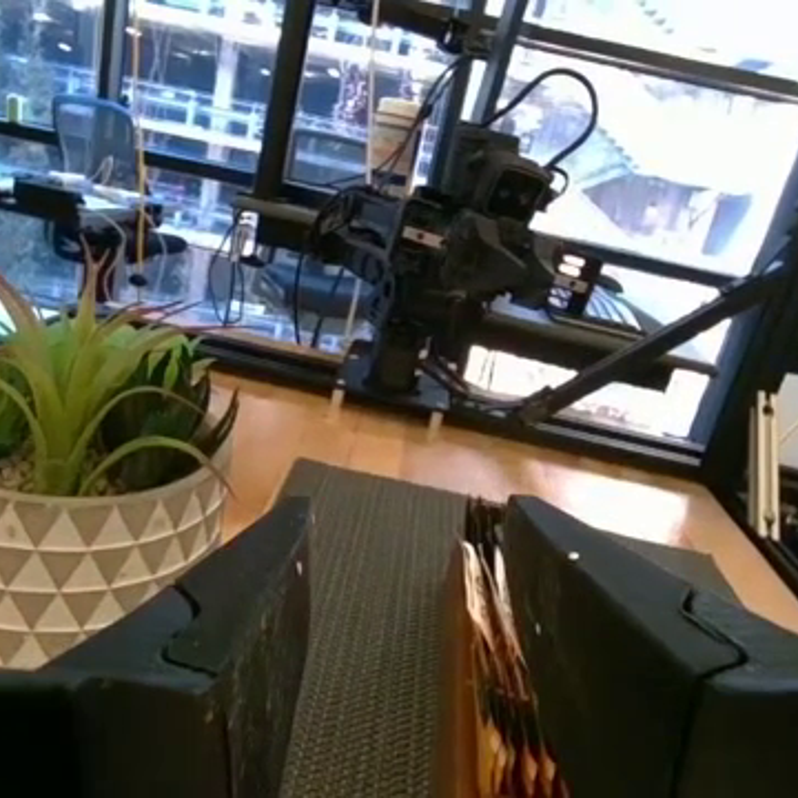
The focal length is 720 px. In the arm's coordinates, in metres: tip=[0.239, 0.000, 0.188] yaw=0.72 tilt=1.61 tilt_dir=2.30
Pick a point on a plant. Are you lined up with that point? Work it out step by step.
Plant: pixel (67, 400)
Where the gripper would land if it went straight down: below the image
Gap right in the image: about -0.115 m
Gap up in the image: about 0.177 m
Image right, in the arm's axes = (cos(yaw), sin(yaw)) = (cos(0.72), sin(0.72)) = (0.752, 0.659)
Image up, in the arm's axes = (-sin(yaw), cos(yaw)) = (-0.659, 0.752)
Move = gap right * image right + gap up * image up = -0.115 * (0.752, 0.659) + 0.177 * (-0.659, 0.752) = (-0.203, 0.057) m
New position = tip + move = (0.239, 0.000) + (-0.203, 0.057) = (0.036, 0.057) m
Length of the move = sqrt((-0.203)^2 + 0.057^2) = 0.211 m
Lined up (within 0.02 m)? 0.211 >= 0.02, so no
